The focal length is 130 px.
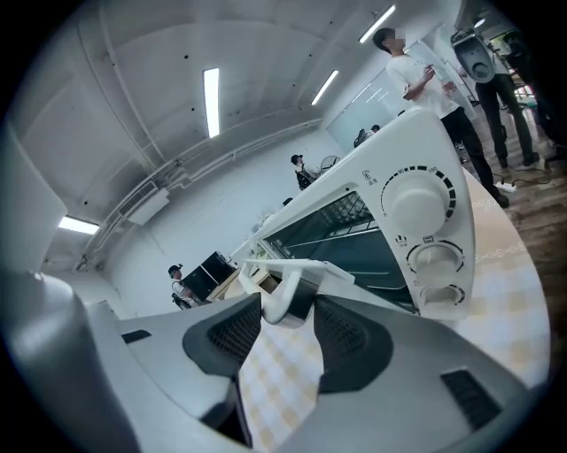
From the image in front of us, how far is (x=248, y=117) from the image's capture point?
3442mm

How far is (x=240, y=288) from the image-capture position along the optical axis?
3.831 ft

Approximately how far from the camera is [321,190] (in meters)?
0.14

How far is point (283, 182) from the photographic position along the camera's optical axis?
13.295 feet

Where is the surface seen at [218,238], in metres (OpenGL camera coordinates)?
(-1.716, -0.273, -3.115)

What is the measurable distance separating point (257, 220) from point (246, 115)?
3.32 meters

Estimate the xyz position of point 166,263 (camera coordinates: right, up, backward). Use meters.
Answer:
(-2.886, -0.859, -2.520)

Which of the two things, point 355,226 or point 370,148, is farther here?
point 355,226

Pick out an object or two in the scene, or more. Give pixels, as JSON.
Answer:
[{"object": "white handle", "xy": [301, 268]}, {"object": "knobs", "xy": [416, 199]}]

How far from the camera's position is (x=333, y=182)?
0.12m

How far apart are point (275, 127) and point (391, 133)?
520.2cm

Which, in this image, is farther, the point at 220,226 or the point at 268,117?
the point at 268,117

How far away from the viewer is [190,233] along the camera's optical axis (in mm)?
2873

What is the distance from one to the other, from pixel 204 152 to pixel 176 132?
928mm

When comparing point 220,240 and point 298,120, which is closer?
point 220,240

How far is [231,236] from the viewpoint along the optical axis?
324.4cm

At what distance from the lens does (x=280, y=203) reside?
388.4 cm

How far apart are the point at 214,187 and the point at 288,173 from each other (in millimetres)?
2273
